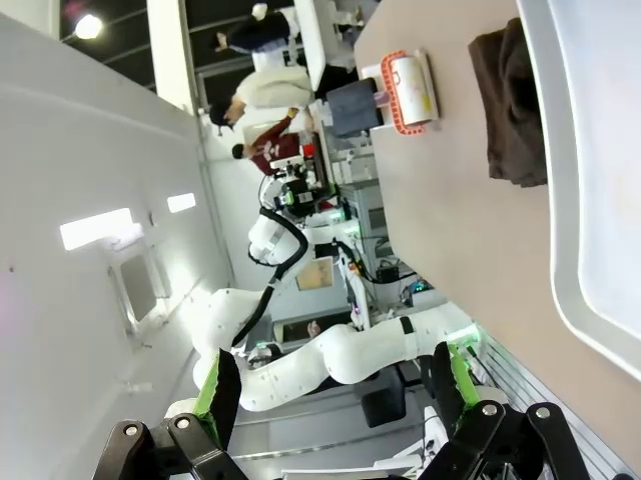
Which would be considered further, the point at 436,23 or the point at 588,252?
the point at 436,23

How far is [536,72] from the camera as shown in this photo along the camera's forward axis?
242 millimetres

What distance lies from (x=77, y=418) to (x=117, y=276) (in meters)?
1.218

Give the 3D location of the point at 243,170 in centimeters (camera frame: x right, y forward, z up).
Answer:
(-112.4, 519.8, 113.3)

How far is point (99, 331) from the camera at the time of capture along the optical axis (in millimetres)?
2127

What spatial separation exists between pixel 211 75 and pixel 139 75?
115.6cm

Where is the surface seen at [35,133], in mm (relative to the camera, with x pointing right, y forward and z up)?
(-1799, 1723, 723)

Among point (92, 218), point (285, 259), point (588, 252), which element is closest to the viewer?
point (588, 252)

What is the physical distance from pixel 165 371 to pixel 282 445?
1416 millimetres

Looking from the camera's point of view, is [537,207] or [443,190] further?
[443,190]

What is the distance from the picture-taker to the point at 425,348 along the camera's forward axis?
870mm

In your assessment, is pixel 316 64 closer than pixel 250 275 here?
Yes

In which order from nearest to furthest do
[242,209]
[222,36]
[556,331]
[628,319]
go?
[628,319]
[556,331]
[222,36]
[242,209]

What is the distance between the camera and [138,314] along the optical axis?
272.2 cm

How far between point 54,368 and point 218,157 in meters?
4.148

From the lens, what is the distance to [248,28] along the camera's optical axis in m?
3.371

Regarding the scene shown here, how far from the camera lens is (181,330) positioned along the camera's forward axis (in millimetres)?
3534

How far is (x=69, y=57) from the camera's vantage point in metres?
2.119

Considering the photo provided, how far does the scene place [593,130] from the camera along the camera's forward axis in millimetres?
223

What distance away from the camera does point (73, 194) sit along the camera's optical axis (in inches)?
83.66

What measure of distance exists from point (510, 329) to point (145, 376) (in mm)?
2840

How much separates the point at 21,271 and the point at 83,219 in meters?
0.807

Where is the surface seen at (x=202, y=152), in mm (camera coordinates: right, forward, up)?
(-1764, 5165, 1430)
